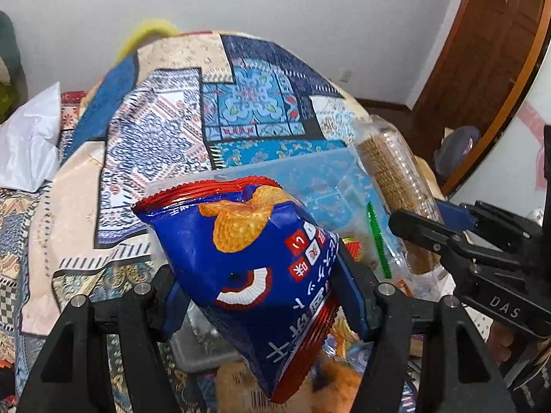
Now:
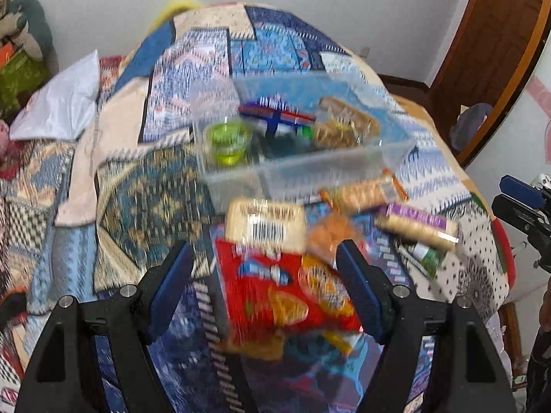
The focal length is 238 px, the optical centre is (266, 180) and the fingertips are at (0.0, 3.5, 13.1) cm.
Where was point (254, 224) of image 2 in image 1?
[254, 392]
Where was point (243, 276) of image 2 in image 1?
out of view
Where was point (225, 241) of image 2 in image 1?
out of view
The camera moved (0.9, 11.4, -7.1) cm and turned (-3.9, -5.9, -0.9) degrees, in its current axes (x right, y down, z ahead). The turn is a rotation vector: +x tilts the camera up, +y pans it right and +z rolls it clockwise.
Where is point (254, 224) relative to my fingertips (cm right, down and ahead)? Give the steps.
In image 1: (254, 392)
Lens distortion: too large to triangulate
Depth by eye ≈ 20.9 cm
Right of the camera = (x − centre x) × depth / focal length = (254 − 266) × 20.9 / 238 = -1.1 cm
Down from the camera = (y − centre y) × depth / focal length = (224 − 180) × 20.9 / 238 = 3.9 cm
Offset = (right, down, depth) − fingertips = (-1.1, 3.9, 20.9) − (0.0, 3.5, 13.1) = (-1.1, 0.4, 7.8) cm
Between the fingers? no
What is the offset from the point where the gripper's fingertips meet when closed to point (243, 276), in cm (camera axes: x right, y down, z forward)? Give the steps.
In image 1: out of view, so can't triangulate
Depth by eye ≈ 14.5 cm
Right of the camera ≈ -1.5 cm
Down from the camera ≈ 6.2 cm
Offset = (right, down, depth) − fingertips = (-1.5, 6.2, 14.5) − (0.0, 3.5, 13.1) = (-1.5, 2.7, 1.4) cm
Between the fingers? no
